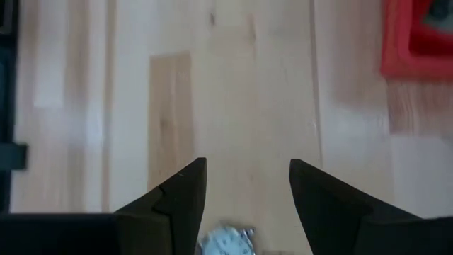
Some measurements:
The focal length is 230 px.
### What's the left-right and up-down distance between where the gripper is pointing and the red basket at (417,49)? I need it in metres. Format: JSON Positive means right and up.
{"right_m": 0.110, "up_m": 0.052}

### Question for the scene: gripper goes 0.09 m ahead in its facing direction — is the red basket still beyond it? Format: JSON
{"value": false}

